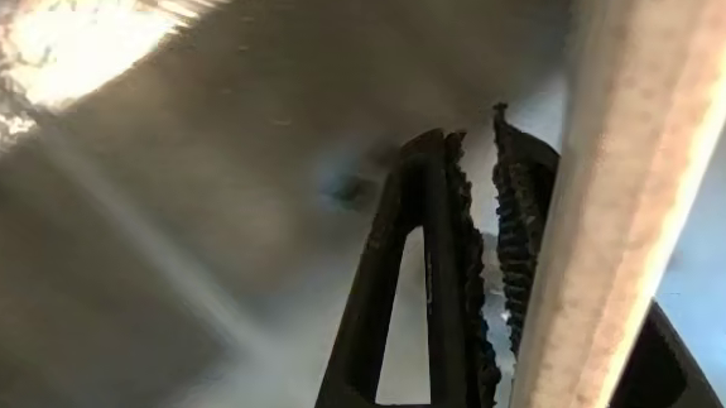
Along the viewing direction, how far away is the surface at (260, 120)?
roughly 0.491 m
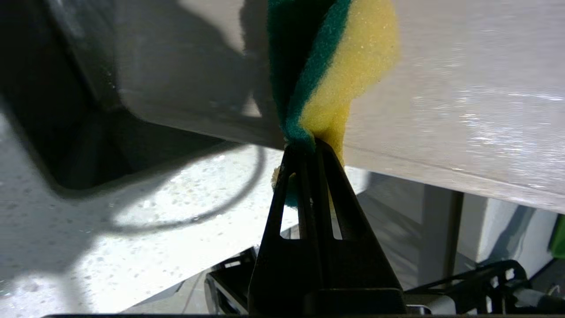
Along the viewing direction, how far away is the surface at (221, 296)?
roughly 0.655 m
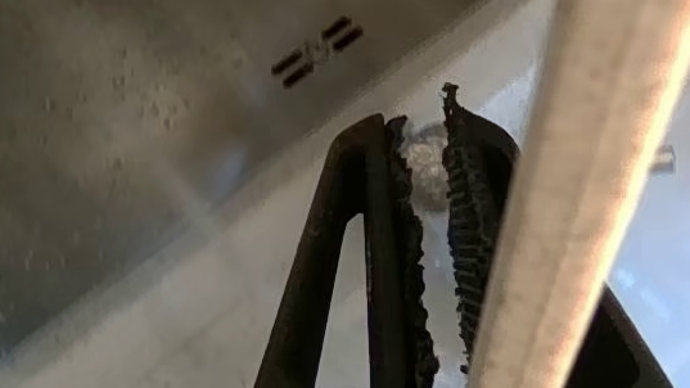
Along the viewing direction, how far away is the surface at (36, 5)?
roughly 0.411 m
